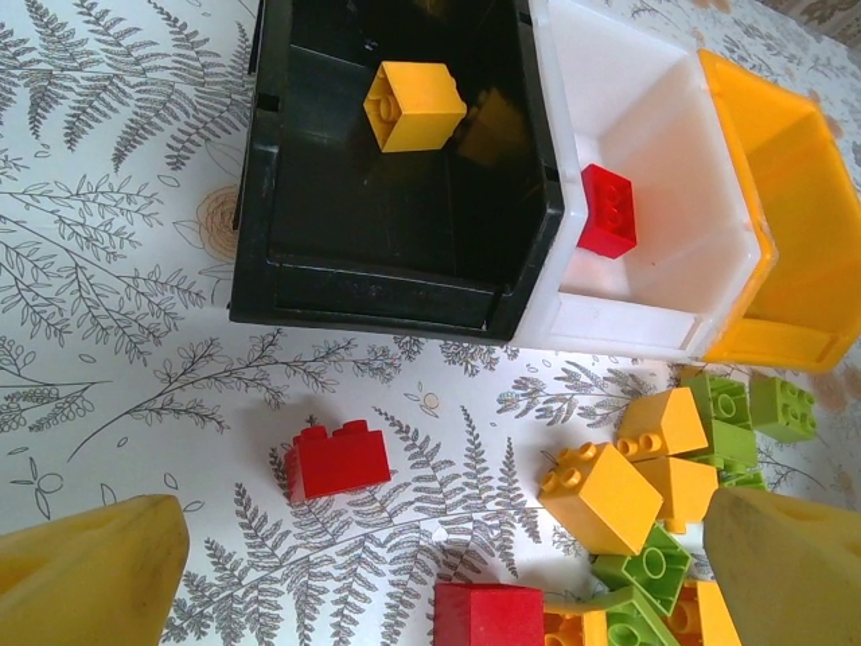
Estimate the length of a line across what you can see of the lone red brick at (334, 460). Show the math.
True span ≈ 2.1 cm
Edges: (328, 432), (341, 491)
Span in pixels = √((341 − 328)² + (491 − 432)²) = 60 px
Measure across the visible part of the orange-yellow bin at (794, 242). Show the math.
True span ≈ 18.3 cm
Edges: (779, 87), (783, 368)
Span in pixels = √((783 − 779)² + (368 − 87)²) = 281 px
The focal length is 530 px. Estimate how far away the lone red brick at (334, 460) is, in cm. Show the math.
Distance = focal length × true span ÷ span in pixels = 530 × 2.1 ÷ 60 = 18.6 cm
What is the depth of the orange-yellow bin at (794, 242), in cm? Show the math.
Distance = focal length × true span ÷ span in pixels = 530 × 18.3 ÷ 281 = 34.5 cm
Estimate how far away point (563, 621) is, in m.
0.207
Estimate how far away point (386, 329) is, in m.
0.216
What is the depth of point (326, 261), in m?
0.196
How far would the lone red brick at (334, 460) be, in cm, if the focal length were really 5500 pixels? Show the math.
Distance = focal length × true span ÷ span in pixels = 5500 × 2.1 ÷ 60 = 192.5 cm
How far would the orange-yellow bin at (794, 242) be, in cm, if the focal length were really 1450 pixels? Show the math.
Distance = focal length × true span ÷ span in pixels = 1450 × 18.3 ÷ 281 = 94.4 cm
